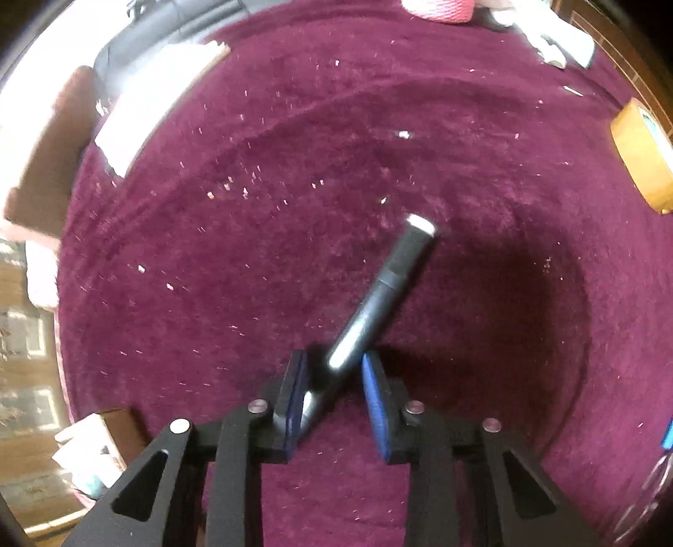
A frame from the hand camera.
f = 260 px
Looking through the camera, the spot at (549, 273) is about 0.106 m away.
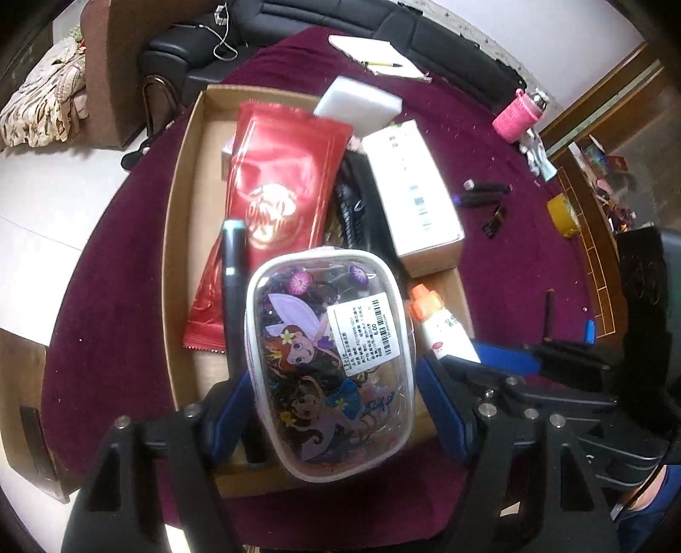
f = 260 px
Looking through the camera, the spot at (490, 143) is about 0.445 m away.
